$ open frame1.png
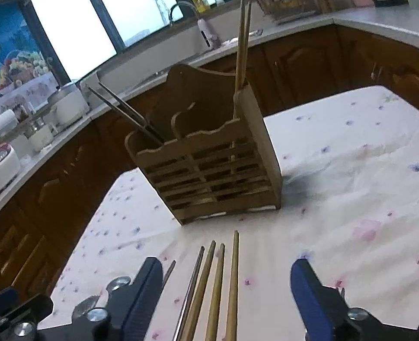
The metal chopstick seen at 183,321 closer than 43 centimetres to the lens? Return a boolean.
true
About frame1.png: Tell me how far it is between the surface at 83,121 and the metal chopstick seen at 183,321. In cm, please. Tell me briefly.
Estimated: 143.5 centimetres.
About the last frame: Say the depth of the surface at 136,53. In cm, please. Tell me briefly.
165.4 centimetres or so.
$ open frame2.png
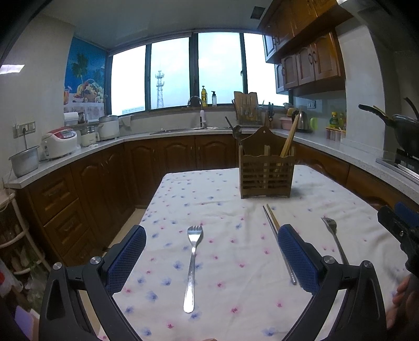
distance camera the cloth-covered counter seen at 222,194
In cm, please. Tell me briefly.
Looks like 48.8 centimetres.
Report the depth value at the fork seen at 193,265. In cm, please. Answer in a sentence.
The depth is 24.2 centimetres.
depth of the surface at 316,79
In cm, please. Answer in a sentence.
The surface at 316,79 sits about 98.1 centimetres away.
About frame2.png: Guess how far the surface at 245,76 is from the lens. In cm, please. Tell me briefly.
176.4 centimetres or so.
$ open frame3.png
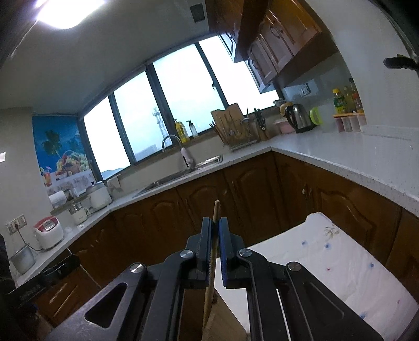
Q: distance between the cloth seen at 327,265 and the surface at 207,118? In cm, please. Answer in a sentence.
It's about 150.3 centimetres.
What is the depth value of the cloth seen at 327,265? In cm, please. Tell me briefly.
18.8 centimetres or so.
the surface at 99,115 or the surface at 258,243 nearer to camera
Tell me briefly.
The surface at 258,243, I think.
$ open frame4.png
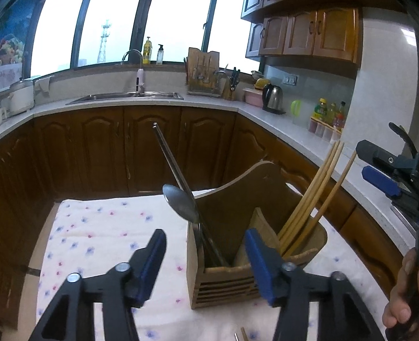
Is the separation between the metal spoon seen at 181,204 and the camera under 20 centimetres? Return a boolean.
true
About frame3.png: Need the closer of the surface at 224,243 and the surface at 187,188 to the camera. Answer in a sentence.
It's the surface at 224,243.
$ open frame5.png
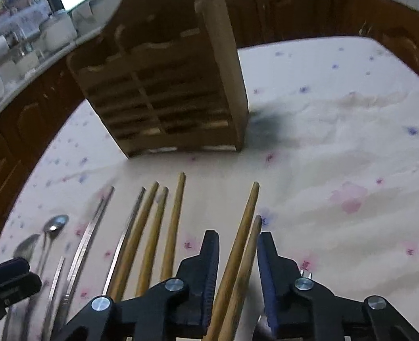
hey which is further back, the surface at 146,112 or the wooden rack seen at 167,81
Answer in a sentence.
The surface at 146,112 is the farther one.
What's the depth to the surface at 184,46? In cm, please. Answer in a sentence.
Its depth is about 15.1 centimetres.
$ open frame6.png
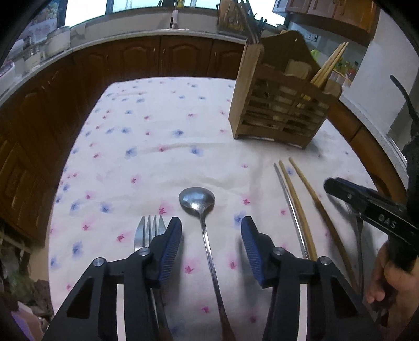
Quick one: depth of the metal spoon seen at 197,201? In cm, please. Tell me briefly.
Somewhere near 17.1 centimetres.
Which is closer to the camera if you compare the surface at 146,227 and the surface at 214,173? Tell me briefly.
Should be the surface at 146,227.
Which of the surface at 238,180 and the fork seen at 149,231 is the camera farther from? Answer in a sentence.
The more distant is the surface at 238,180.
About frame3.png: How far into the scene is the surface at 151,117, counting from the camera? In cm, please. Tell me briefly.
Approximately 153.8 centimetres.
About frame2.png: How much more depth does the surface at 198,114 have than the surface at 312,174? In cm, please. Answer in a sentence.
The gap is 123.4 centimetres.
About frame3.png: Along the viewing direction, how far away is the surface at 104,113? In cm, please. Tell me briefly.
About 156.6 centimetres.
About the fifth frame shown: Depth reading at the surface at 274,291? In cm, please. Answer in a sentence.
It's roughly 7.4 centimetres from the lens.
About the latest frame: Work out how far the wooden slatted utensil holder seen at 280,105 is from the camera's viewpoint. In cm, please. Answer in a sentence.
That's 20.3 centimetres.
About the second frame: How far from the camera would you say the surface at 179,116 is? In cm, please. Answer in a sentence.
It's roughly 186.2 centimetres from the lens.
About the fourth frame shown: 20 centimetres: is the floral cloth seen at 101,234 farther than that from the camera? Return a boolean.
true
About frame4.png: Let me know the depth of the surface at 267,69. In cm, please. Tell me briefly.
Estimated at 176.7 centimetres.
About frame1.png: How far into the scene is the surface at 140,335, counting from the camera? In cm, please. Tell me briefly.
7.3 centimetres from the camera.
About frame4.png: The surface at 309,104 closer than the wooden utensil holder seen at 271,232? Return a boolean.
false
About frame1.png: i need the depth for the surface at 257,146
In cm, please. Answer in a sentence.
It's roughly 24.3 centimetres from the lens.
